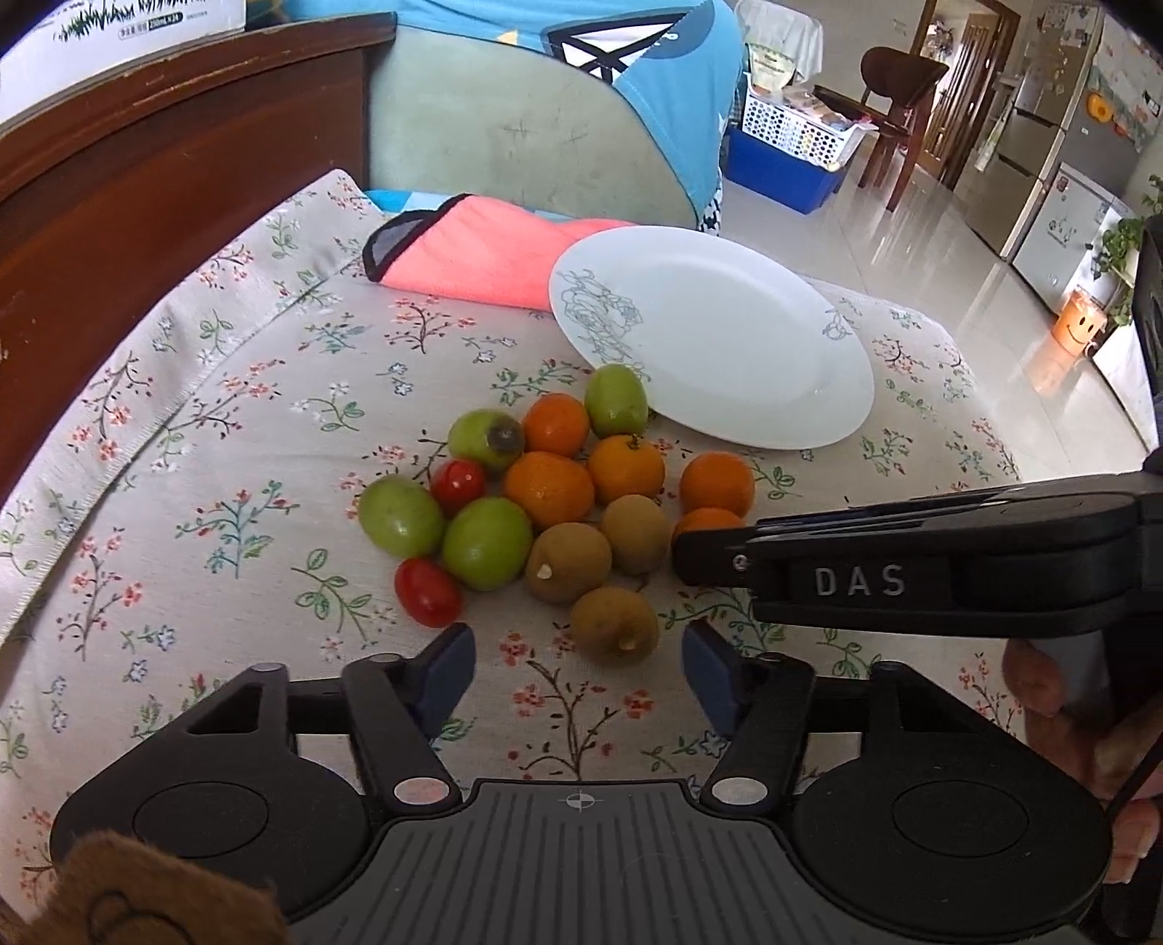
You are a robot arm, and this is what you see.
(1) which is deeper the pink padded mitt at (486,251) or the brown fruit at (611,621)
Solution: pink padded mitt
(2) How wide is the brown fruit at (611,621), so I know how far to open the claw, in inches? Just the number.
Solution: 1.1
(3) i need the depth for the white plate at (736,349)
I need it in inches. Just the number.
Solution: 12.0
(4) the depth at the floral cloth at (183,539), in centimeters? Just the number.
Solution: 18.2
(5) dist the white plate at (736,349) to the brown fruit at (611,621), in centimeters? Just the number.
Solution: 20.4
